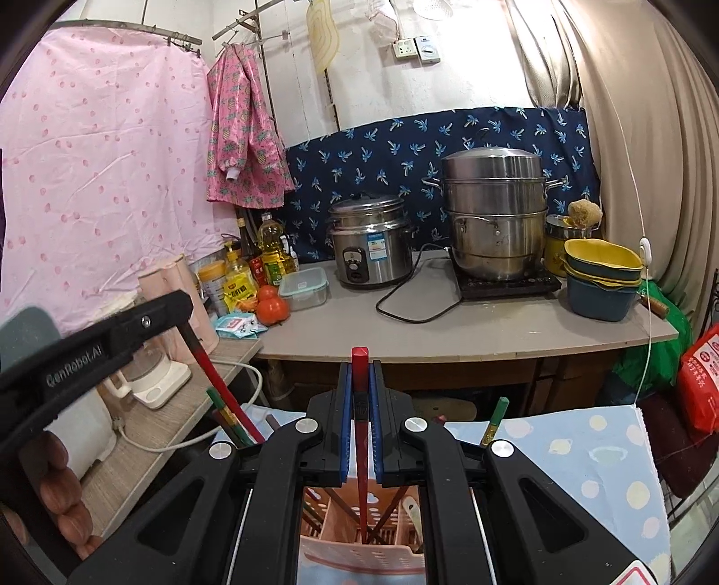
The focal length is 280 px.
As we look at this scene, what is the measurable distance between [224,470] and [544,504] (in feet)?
0.267

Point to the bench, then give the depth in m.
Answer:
[450, 333], 0.570 m

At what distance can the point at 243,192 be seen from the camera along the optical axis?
957 mm

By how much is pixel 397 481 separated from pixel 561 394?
814mm

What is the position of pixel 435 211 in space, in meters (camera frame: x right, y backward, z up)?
(0.276, -0.976, 0.340)

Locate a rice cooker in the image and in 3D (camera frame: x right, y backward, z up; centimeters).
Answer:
[371, 248], at (2.7, -77.2, 15.2)

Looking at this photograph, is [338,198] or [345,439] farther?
[338,198]

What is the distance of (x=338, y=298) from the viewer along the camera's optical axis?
0.836 meters

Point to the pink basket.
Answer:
(360,547)

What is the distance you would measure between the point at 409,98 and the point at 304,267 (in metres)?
0.848

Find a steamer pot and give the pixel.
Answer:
(494,216)

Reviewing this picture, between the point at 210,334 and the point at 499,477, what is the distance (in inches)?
27.66

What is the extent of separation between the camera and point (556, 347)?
44.8cm

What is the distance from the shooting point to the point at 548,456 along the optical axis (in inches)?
11.12

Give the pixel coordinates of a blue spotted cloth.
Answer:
[584, 450]

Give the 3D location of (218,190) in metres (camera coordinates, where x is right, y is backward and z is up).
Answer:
(-0.510, -0.838, 0.399)

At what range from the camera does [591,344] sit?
1.380 feet

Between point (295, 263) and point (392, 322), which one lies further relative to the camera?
point (295, 263)

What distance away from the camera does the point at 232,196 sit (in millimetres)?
901

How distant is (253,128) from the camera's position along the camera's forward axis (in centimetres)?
82.9

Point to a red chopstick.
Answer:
(361, 450)

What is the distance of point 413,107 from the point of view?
878 mm

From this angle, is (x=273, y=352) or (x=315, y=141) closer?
(x=273, y=352)
